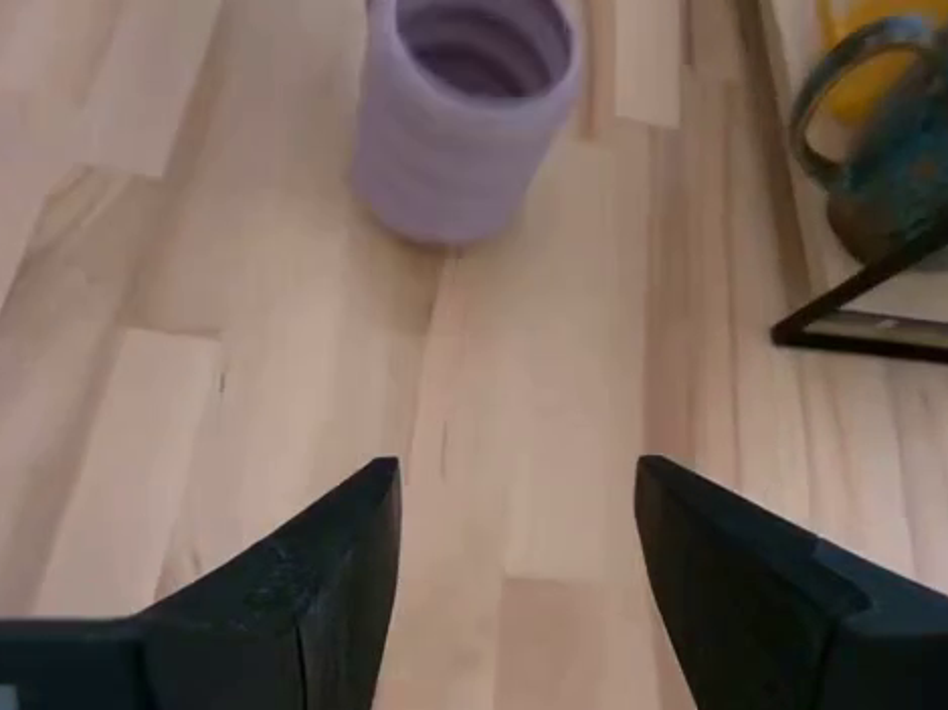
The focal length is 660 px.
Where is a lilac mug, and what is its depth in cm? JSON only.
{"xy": [465, 112], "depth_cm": 24.7}
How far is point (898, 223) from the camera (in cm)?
28.3
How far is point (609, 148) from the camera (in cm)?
38.0
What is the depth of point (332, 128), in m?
0.347
